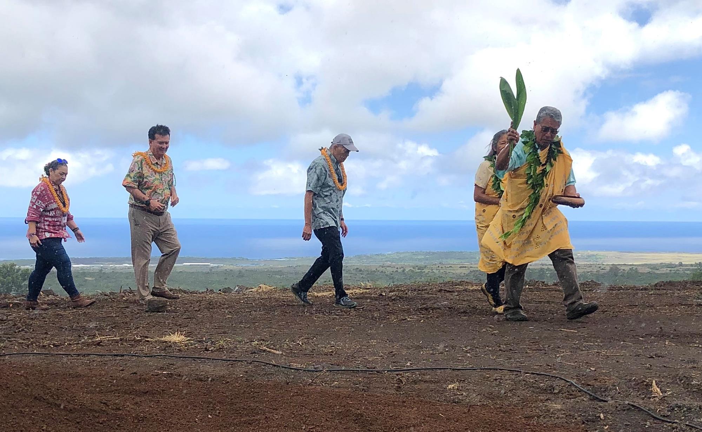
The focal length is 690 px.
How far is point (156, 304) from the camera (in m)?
7.871
